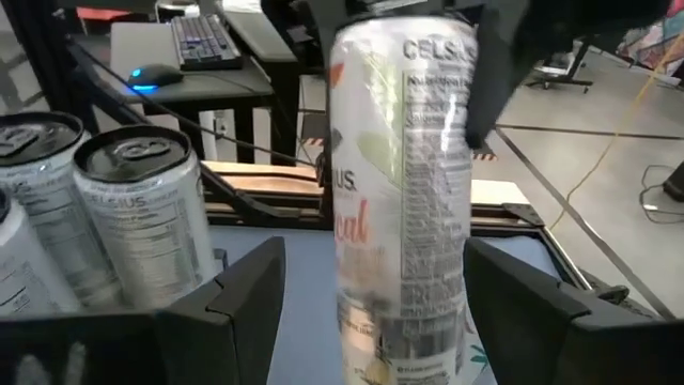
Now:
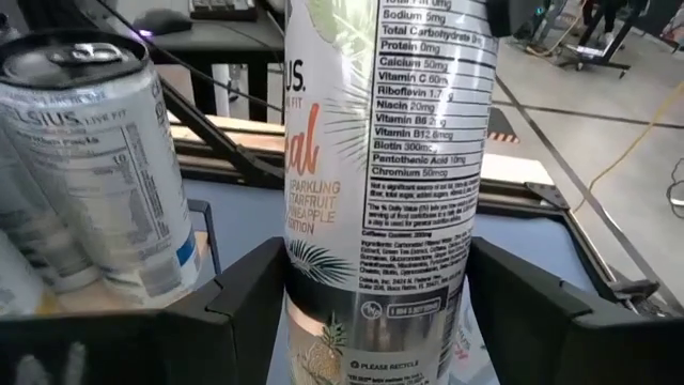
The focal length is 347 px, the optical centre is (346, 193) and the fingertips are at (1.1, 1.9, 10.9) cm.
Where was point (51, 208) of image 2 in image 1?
[107, 268]
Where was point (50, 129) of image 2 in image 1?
[124, 210]
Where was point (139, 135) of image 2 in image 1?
[185, 207]
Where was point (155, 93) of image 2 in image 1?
[197, 173]
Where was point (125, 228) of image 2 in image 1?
[169, 280]
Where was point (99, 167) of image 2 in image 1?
[156, 235]
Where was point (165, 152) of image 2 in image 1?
[201, 216]
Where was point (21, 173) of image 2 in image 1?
[85, 242]
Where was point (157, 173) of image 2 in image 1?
[196, 234]
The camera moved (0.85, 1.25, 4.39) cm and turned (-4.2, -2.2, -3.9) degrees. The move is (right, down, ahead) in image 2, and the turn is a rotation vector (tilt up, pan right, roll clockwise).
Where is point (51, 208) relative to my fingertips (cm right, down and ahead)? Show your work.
In image 1: (107, 268)
Lens distortion: small
Without the rotation = (107, 268) rotated by (4.2, 2.2, 3.9) degrees = (125, 225)
Shift in x = 125 - 51 = 74 px
Pixels from centre = 125 - 346 = -221 px
Depth = (focal length · move right - pixels from centre · move ahead) / shift = (347 · 0.85 - (-221) · 4.39) / 74 = (294.95 - (-970.19)) / 74 = 1265.14 / 74 = 17.1 cm
Right of the camera ≈ -14.8 cm
Down from the camera ≈ 0.7 cm
Offset = (right, down, depth) - fingertips = (-14.8, 0.7, 17.1) - (1.1, 1.9, 10.9) = (-15.9, -1.2, 6.2) cm
If I closed now, would that point be between the fingertips? no
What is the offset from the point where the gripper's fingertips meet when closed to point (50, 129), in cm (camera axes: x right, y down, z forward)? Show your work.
In image 1: (124, 210)
Lens distortion: small
Without the rotation = (124, 210) rotated by (4.2, 2.2, 3.9) degrees = (142, 170)
Shift in x = 142 - 50 = 92 px
Pixels from centre = 142 - 346 = -204 px
Depth = (focal length · move right - pixels from centre · move ahead) / shift = (347 · 0.85 - (-204) · 4.39) / 92 = (294.95 - (-895.56)) / 92 = 1190.51 / 92 = 12.9 cm
Right of the camera ≈ -11.2 cm
Down from the camera ≈ -2.4 cm
Offset = (right, down, depth) - fingertips = (-11.2, -2.4, 12.9) - (1.1, 1.9, 10.9) = (-12.3, -4.3, 2.0) cm
If I closed now, would that point be between the fingertips? no
